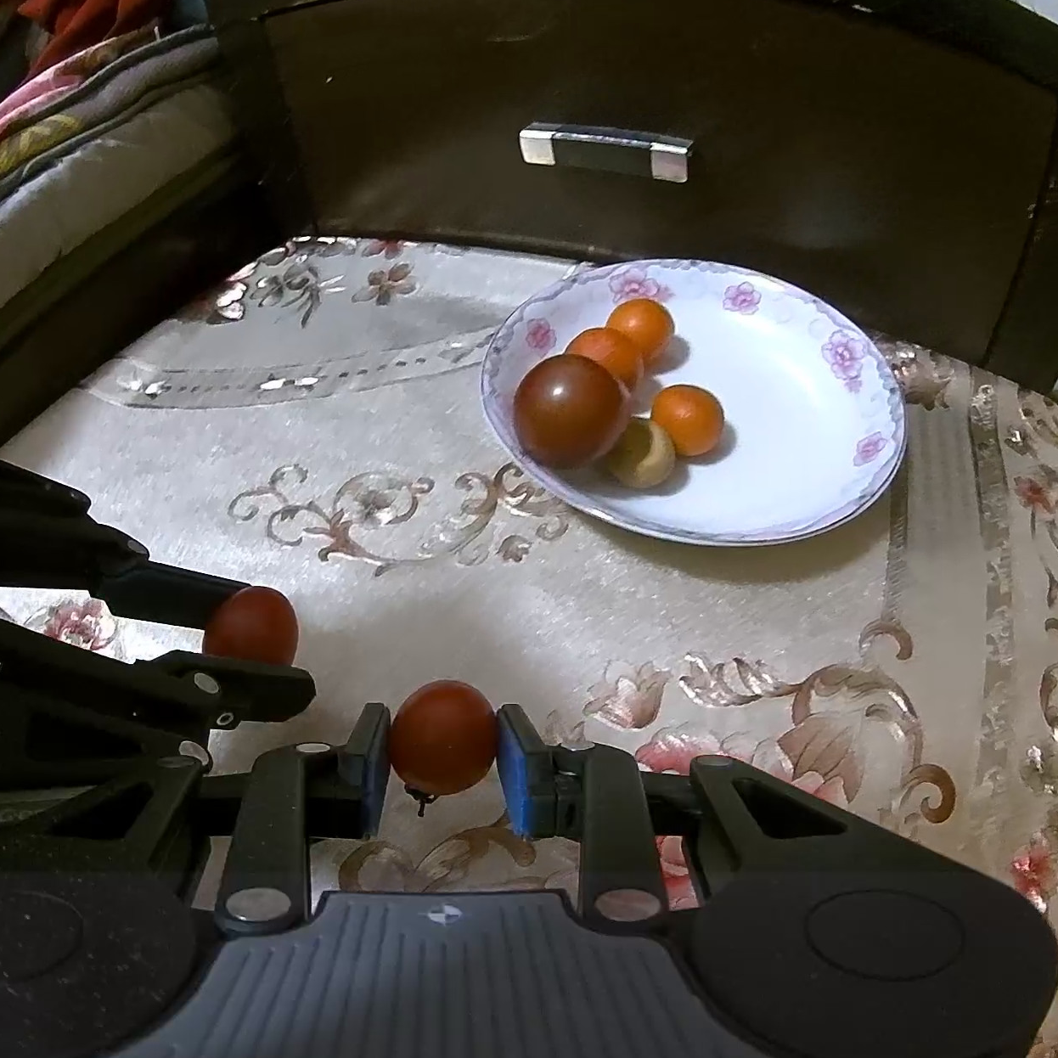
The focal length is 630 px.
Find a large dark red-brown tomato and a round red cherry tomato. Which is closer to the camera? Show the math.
Large dark red-brown tomato: pixel (569, 411), depth ≈ 19.9 cm
Round red cherry tomato: pixel (446, 748), depth ≈ 12.9 cm
Depths: 12.9 < 19.9
Answer: round red cherry tomato
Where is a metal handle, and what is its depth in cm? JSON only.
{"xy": [605, 152], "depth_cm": 25.6}
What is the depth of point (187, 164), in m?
0.362
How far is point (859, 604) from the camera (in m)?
0.194
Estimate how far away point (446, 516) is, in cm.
25.4
